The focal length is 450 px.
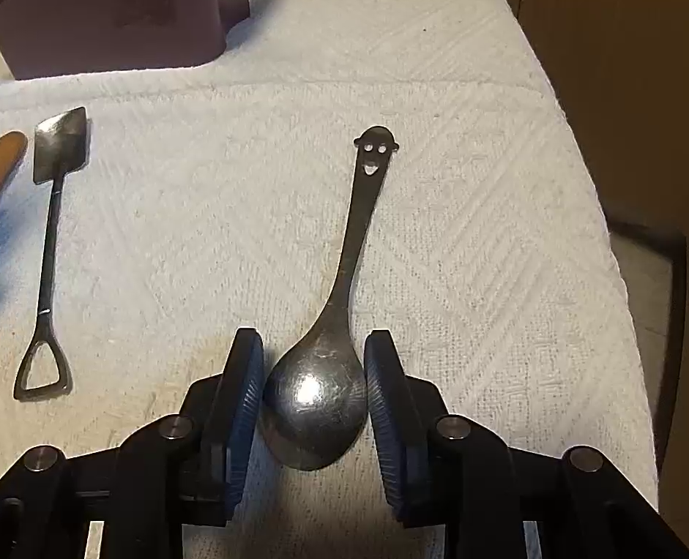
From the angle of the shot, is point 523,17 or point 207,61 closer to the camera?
point 207,61

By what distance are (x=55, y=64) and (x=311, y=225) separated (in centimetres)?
22.5

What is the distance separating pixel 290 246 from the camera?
0.16 meters

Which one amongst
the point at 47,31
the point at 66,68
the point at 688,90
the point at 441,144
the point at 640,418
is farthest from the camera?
the point at 688,90

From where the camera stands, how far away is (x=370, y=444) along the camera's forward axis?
0.12 metres

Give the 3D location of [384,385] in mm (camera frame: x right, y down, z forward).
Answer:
(9, 24, 101)

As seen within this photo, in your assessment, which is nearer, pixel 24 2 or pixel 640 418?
pixel 640 418

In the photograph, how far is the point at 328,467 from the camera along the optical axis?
0.382ft

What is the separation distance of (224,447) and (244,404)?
17 mm

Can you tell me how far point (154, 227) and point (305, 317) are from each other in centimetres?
7.2

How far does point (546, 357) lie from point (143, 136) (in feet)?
0.64

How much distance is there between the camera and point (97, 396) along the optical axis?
0.414 ft

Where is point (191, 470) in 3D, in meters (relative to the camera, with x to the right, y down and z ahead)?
(-0.027, 0.036, 0.074)

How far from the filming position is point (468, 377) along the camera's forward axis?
0.425 feet

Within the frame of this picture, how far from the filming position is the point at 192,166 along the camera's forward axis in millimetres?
180

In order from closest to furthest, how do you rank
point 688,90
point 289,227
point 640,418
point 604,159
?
1. point 640,418
2. point 289,227
3. point 688,90
4. point 604,159

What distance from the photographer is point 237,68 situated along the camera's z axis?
0.22 meters

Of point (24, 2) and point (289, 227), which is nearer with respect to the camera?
point (289, 227)

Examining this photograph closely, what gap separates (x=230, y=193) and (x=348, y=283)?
0.06 metres

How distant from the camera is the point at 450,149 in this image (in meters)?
0.18

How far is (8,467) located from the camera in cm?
11.0

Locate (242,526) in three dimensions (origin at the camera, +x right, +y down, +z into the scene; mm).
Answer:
(-26, 68, 107)

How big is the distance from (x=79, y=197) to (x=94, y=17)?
0.12 meters
